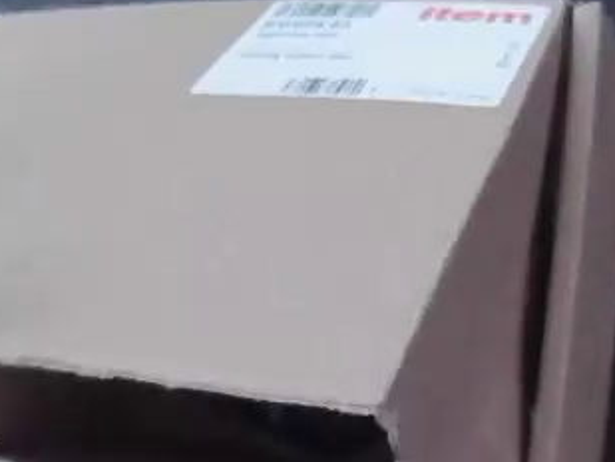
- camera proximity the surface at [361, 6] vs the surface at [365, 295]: the surface at [365, 295]
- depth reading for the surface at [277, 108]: 232 mm
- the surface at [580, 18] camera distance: 235 mm
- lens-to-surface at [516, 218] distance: 214 mm
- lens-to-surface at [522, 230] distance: 218 mm
